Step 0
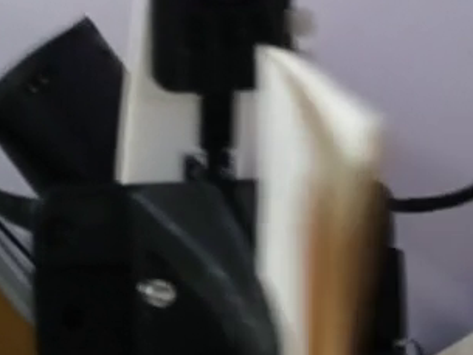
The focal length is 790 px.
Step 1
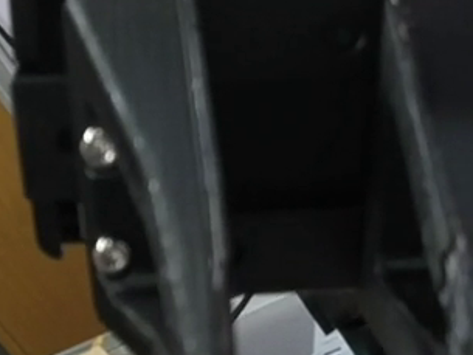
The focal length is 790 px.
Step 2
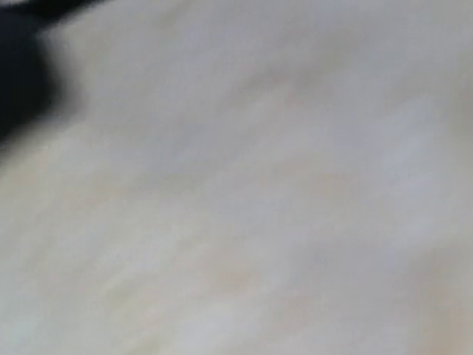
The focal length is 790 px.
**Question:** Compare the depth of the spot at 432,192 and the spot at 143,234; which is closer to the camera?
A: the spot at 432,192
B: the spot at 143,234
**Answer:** A

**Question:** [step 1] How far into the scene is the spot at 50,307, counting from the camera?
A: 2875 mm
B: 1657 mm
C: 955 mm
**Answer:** B

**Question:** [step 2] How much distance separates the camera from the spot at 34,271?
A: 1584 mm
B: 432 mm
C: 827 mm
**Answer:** B

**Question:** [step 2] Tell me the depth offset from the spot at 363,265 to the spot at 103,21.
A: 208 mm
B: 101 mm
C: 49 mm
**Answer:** A

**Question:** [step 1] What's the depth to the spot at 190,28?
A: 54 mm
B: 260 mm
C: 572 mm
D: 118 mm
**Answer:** D

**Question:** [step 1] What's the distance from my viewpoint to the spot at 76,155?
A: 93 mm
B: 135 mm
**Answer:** B

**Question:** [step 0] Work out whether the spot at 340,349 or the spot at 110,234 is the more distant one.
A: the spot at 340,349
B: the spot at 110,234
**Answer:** B

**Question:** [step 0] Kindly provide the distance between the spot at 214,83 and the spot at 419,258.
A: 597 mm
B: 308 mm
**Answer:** A

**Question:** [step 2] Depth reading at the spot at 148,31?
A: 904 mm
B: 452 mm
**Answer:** B

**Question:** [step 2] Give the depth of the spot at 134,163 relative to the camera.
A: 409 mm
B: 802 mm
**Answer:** A

